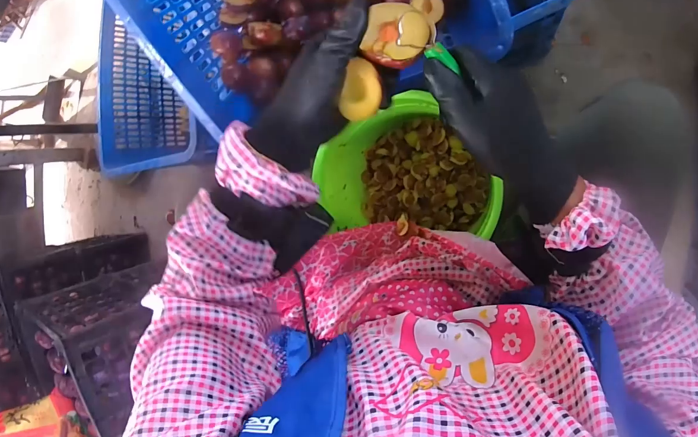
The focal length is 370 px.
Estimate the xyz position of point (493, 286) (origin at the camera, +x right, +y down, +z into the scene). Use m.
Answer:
(0.146, 0.069, 0.346)

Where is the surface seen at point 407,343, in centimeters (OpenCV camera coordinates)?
(5.1, 10.8, 30.1)

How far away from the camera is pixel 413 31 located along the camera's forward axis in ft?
0.830

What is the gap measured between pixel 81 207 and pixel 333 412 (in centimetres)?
155.6

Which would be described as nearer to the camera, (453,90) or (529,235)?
(453,90)

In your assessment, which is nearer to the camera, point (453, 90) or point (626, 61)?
point (453, 90)

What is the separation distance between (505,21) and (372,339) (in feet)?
1.016

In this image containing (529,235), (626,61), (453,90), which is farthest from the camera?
(626,61)

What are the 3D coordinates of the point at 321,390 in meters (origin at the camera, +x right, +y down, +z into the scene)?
(-0.018, 0.120, 0.235)

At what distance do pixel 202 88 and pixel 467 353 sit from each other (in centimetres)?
44.5

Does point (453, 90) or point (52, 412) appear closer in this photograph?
point (453, 90)

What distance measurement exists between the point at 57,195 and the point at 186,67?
158.7 centimetres

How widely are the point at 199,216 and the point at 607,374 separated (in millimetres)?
341

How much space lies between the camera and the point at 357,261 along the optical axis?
494 millimetres

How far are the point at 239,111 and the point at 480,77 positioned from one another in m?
0.336

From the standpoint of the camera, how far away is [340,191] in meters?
0.600

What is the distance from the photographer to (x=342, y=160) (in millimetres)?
586

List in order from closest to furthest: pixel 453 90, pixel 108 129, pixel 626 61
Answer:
1. pixel 453 90
2. pixel 626 61
3. pixel 108 129

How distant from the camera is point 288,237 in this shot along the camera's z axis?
0.341m

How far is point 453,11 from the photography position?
39.0 cm

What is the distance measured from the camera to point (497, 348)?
0.277m

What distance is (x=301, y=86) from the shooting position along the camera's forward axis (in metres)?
0.269

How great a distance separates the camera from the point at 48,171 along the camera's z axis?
4.639 ft
